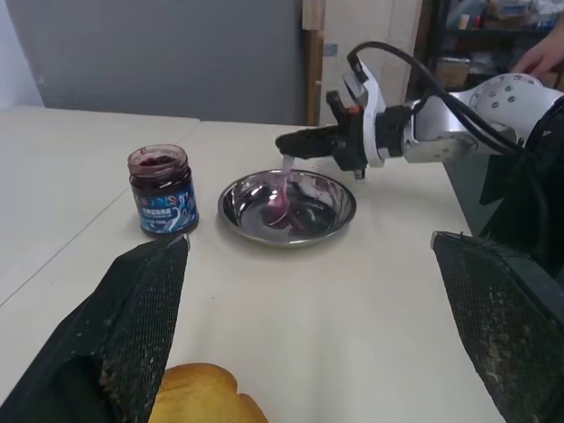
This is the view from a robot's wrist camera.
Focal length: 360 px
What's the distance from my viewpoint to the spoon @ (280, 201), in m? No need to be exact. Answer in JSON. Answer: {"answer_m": 0.39}
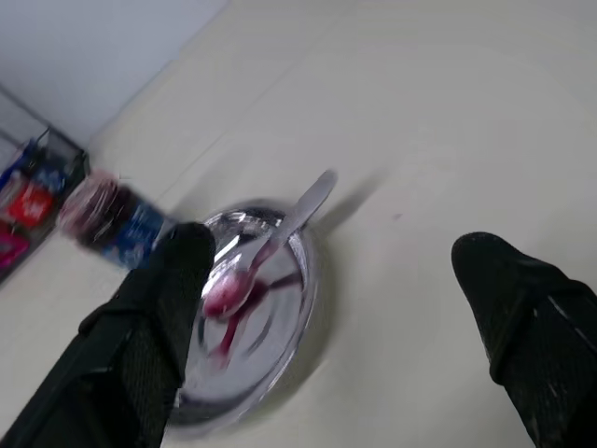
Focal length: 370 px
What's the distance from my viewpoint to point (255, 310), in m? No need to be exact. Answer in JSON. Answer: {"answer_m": 0.20}
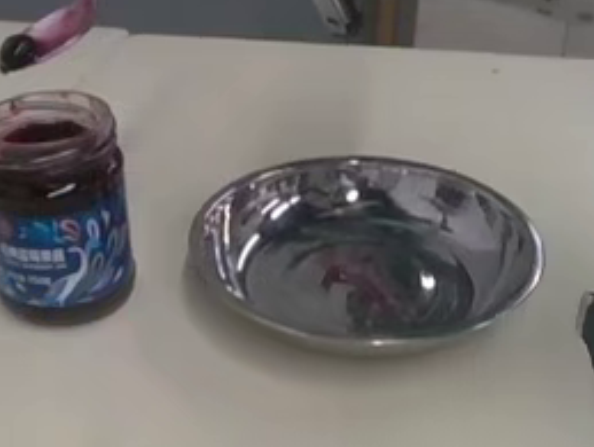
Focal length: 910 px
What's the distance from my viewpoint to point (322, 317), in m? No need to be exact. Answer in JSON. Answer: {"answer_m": 0.35}
